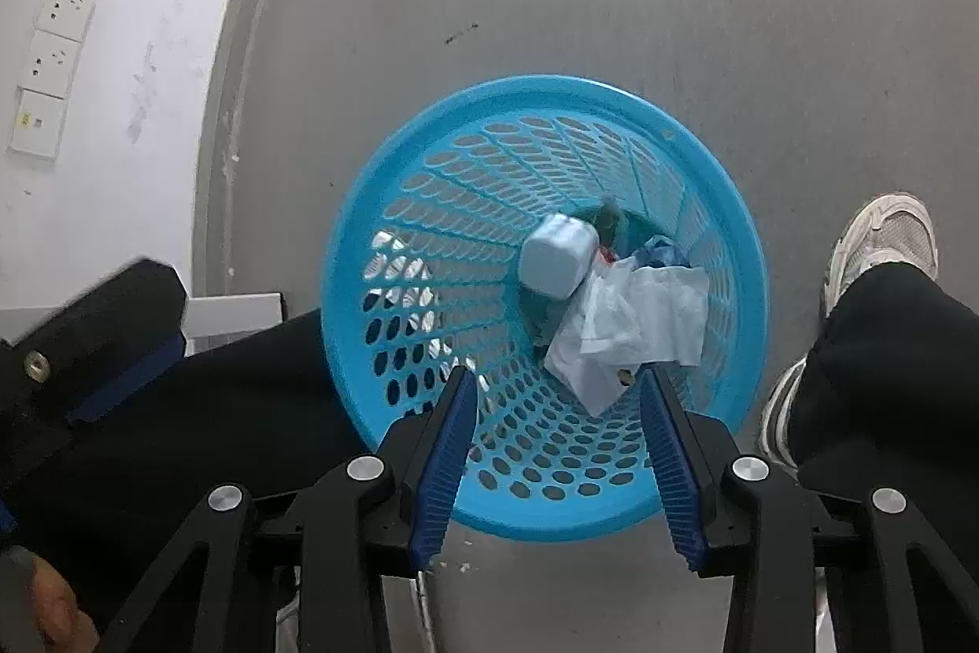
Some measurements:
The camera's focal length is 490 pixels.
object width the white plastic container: 6.1 centimetres
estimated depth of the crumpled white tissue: 37.8 centimetres
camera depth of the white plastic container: 41.2 centimetres
